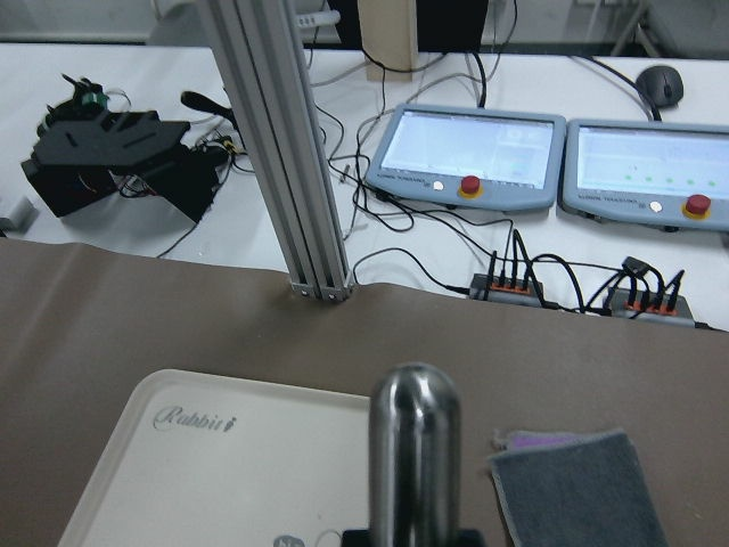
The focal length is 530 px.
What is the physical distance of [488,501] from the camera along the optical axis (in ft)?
1.571

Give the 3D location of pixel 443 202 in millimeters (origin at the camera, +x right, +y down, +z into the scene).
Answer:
(118, -106, 803)

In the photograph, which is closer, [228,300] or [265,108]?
[265,108]

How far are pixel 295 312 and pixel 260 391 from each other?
11.5 centimetres

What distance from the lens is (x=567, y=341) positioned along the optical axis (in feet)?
1.923

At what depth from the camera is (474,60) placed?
1107 millimetres

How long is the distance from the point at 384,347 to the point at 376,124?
522mm

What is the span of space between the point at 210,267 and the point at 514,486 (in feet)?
1.577

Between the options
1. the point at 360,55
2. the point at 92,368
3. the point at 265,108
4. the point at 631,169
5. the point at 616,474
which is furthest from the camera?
the point at 360,55

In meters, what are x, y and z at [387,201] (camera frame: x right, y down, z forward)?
(0.035, -0.114, 0.849)

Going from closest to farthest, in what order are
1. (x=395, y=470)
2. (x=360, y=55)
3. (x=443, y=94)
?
1. (x=395, y=470)
2. (x=443, y=94)
3. (x=360, y=55)

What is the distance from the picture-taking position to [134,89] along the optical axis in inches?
46.23

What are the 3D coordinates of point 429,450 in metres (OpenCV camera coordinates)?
(0.013, 0.037, 0.108)

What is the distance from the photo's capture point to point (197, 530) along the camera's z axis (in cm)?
48.6

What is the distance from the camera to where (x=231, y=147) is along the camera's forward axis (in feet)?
3.161

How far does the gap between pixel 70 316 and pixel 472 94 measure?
0.783 meters

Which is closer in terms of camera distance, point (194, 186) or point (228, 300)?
point (228, 300)

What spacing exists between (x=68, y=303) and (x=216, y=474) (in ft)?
1.194

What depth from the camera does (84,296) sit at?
72.7 centimetres

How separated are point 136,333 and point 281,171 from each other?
340 mm

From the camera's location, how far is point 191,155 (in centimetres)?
83.6

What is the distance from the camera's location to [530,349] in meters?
0.584

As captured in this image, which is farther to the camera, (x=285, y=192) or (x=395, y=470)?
(x=285, y=192)
